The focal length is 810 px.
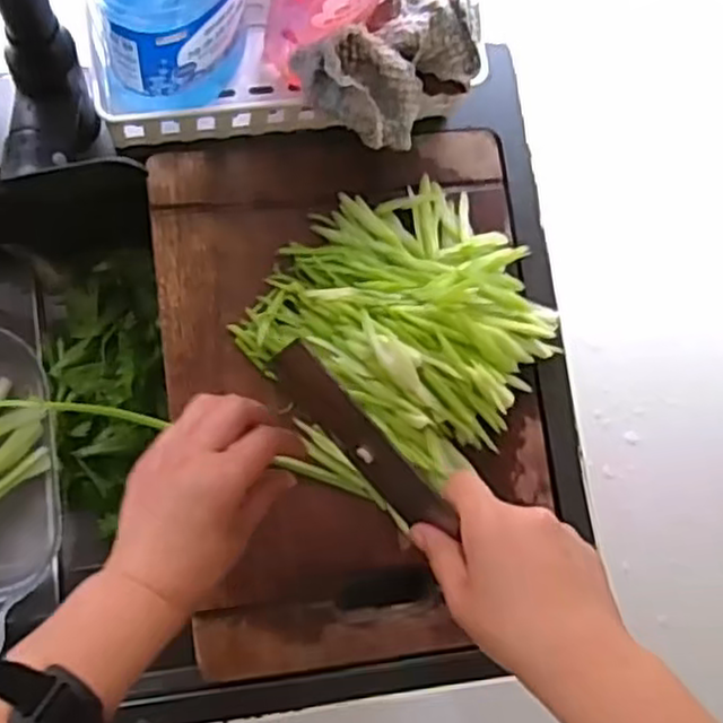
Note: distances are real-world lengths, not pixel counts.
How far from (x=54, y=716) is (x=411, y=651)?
252 millimetres

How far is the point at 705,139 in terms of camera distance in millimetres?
855

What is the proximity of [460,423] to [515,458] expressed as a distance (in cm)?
5.5

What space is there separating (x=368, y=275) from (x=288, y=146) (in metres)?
0.123

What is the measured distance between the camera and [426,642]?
1.802 feet

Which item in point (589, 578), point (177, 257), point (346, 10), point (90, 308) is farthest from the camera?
point (90, 308)

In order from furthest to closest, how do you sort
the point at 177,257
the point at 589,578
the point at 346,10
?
the point at 177,257, the point at 346,10, the point at 589,578

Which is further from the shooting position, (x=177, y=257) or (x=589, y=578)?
(x=177, y=257)

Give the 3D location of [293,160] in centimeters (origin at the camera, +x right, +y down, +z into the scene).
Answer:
(-5.1, -14.8, 58.8)

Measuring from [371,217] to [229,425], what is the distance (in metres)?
0.194

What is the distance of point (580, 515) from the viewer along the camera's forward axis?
603 mm

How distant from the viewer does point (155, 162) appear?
55.5 centimetres

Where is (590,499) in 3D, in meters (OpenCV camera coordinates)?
(0.162, 0.098, 0.607)

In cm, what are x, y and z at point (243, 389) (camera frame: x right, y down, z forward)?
(-8.3, 1.9, 56.0)

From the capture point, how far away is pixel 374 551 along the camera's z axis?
564mm

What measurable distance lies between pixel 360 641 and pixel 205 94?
15.58 inches

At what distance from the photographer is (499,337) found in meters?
0.572

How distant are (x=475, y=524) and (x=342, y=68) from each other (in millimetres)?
288

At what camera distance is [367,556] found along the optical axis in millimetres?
563

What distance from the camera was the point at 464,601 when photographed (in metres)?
0.442

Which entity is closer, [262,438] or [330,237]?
[262,438]

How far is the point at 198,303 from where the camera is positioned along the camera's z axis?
0.553 m

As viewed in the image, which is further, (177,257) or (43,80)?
(177,257)
